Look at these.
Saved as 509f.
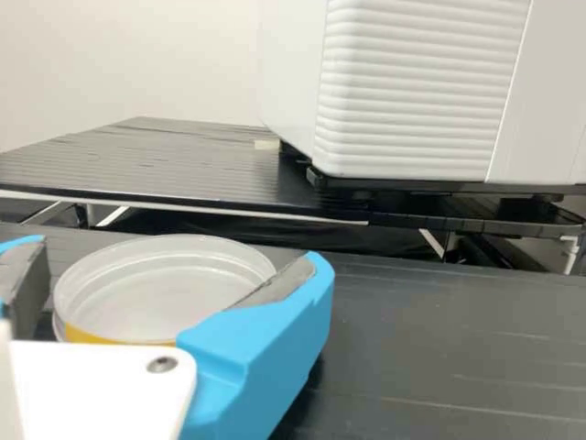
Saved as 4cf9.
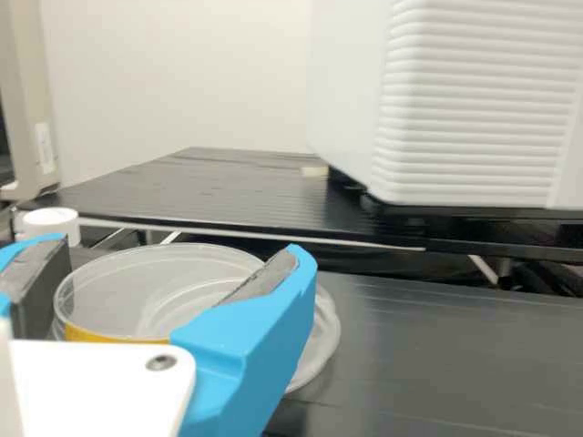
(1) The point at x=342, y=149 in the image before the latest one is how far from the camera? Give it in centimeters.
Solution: 28.3 cm
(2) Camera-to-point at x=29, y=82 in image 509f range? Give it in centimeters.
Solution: 94.1 cm
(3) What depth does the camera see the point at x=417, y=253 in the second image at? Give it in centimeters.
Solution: 36.9 cm
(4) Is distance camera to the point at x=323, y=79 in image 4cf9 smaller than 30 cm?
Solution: no
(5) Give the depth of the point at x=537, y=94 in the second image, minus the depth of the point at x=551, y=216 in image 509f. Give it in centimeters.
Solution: -9.8 cm
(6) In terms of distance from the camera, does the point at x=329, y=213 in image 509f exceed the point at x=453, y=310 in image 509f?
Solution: yes
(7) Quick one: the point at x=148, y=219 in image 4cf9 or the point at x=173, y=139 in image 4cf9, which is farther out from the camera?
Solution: the point at x=173, y=139 in image 4cf9
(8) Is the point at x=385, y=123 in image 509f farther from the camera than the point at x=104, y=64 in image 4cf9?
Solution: no
